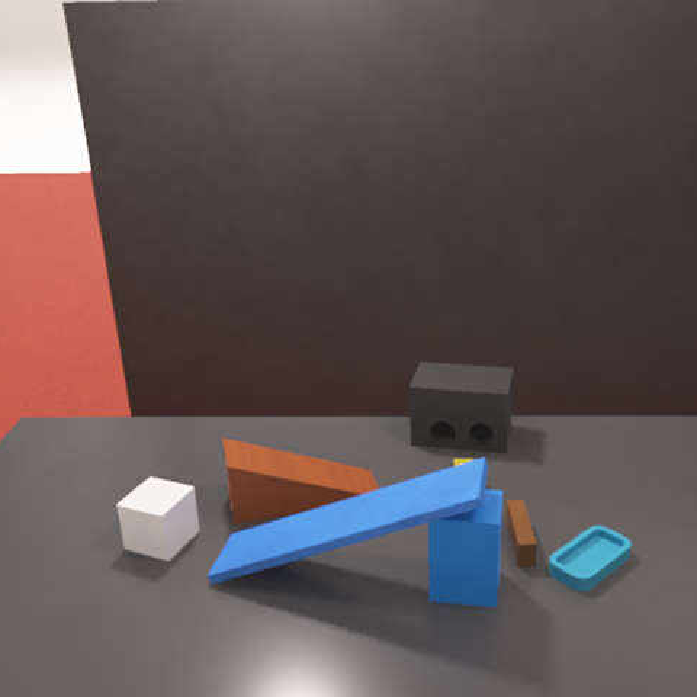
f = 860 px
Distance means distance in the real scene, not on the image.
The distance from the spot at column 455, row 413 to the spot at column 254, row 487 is 23.1 cm.
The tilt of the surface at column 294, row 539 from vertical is 66°.
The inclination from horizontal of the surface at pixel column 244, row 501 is 90°.
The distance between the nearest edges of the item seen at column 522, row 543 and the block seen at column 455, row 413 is 12.2 cm.
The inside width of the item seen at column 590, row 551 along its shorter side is 3.1 cm.
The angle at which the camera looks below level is 24°.
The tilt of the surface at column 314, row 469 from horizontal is 24°.
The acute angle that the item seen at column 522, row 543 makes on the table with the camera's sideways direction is 89°.
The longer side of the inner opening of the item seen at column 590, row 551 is 6.6 cm.
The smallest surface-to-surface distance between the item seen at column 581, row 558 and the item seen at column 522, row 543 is 1.2 cm.
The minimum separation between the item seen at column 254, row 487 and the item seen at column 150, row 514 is 3.2 cm.
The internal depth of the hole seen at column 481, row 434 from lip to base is 1.8 cm.
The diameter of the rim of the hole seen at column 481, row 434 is 2.6 cm.
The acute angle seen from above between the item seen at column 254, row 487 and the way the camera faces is 79°.
